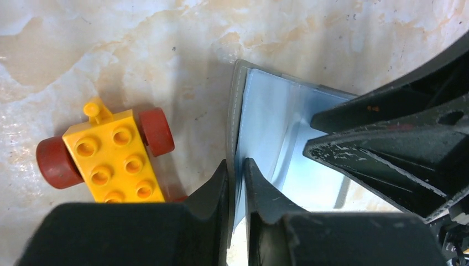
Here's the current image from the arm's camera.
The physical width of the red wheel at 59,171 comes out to 1.4 cm.
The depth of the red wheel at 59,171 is 11.1 cm.
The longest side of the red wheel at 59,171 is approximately 2.5 cm.
